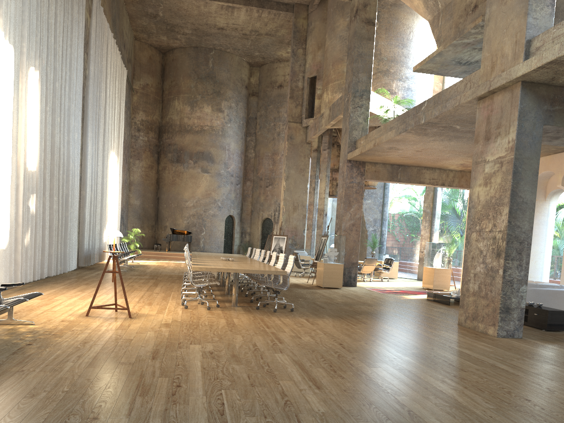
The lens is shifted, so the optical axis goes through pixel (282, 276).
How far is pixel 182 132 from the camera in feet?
88.2

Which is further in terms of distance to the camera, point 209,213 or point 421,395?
point 209,213

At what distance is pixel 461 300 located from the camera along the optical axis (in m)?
8.44

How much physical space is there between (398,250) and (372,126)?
20.6 metres

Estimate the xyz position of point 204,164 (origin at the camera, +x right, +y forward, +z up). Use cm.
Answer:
(-434, 2695, 624)

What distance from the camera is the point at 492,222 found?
7699 millimetres

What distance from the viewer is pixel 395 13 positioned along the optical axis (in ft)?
56.9

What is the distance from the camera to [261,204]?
28.7m

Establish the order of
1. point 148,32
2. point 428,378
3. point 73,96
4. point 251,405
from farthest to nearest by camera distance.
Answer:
1. point 148,32
2. point 73,96
3. point 428,378
4. point 251,405

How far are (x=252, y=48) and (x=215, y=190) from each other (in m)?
7.85

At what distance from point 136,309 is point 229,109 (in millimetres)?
21774

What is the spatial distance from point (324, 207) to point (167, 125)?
39.3 ft

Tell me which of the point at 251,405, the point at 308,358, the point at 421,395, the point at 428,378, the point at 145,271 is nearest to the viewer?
the point at 251,405

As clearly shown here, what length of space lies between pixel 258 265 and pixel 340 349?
4.18 m

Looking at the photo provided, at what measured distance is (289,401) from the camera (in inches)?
152

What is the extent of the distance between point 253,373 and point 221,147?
79.6 feet

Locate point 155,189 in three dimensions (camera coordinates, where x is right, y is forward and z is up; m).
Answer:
(-7.35, 28.03, 5.08)

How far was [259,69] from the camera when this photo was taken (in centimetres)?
2899

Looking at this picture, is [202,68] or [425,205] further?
[202,68]

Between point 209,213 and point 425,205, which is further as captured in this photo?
point 209,213

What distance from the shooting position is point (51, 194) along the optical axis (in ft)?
37.5

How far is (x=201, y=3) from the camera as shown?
21438mm

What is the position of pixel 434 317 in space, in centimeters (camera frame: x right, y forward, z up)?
(292, 925, -78)
